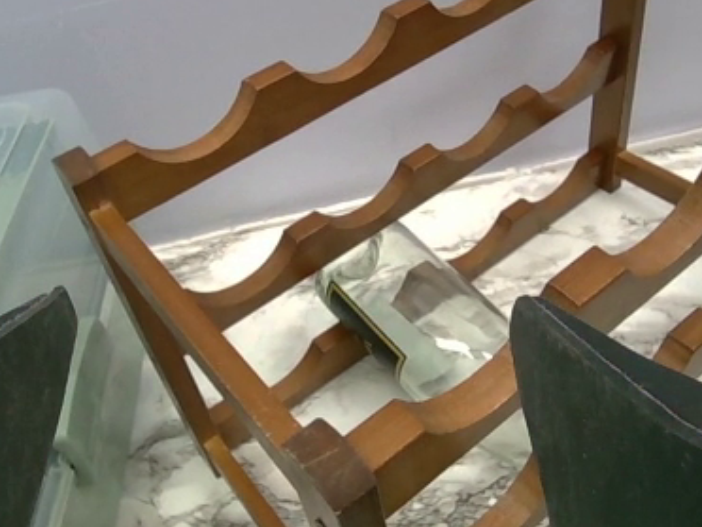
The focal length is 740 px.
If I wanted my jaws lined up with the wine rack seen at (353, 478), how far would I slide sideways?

About 1.5 cm right.

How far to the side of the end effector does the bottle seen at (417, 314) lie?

Close to 7.0 cm right.

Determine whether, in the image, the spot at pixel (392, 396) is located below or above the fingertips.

In the image, the spot at pixel (392, 396) is below the fingertips.

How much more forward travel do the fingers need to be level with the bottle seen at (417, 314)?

The bottle seen at (417, 314): 19.0 cm.

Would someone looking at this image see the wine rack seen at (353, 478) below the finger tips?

Yes.

